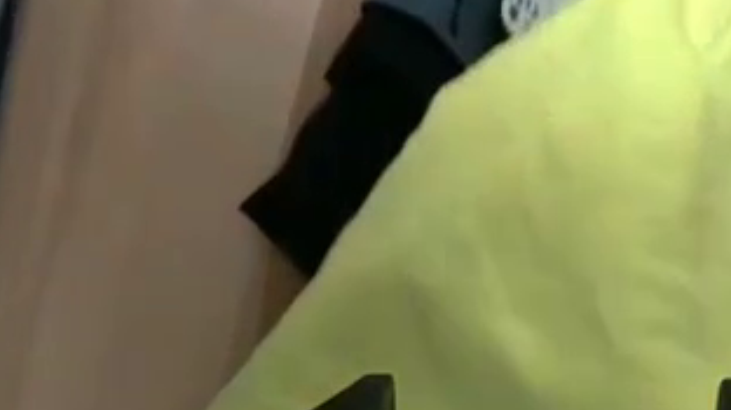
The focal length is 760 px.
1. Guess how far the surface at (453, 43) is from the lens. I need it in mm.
Roughly 238 millimeters.
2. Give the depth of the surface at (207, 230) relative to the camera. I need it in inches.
Roughly 10.8 inches.
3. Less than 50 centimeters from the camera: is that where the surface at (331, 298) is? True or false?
True.
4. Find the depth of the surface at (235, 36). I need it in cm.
Roughly 28.0 centimeters.
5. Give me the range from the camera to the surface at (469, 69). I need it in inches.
Roughly 9.2 inches.
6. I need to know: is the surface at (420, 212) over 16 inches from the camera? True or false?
False.
